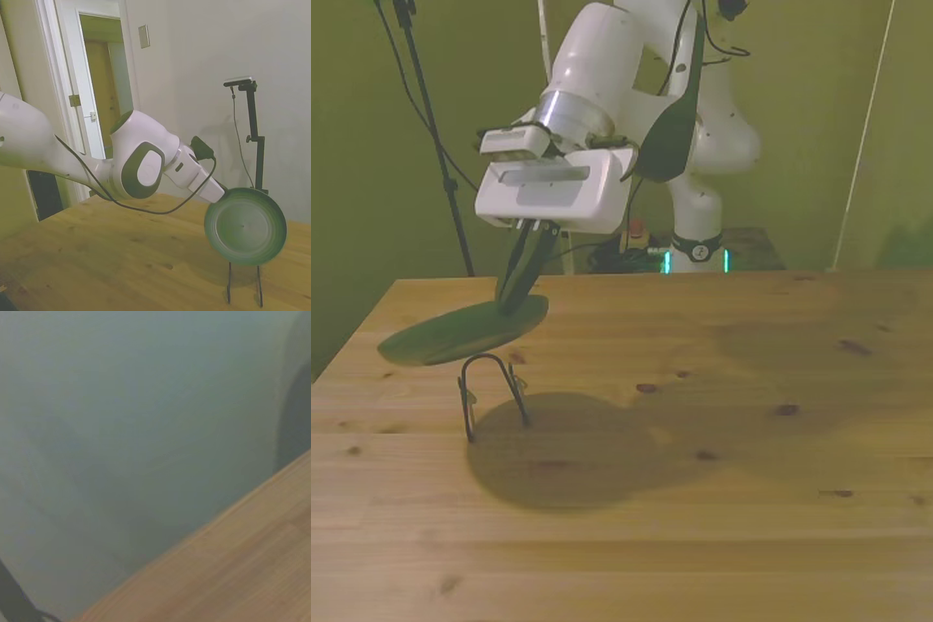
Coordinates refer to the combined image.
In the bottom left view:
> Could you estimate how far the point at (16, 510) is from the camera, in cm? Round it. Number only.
78
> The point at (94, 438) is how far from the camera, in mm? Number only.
788
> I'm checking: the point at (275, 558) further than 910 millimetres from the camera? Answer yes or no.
no
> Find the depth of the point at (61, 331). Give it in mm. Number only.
694
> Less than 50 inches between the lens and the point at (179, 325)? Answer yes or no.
yes
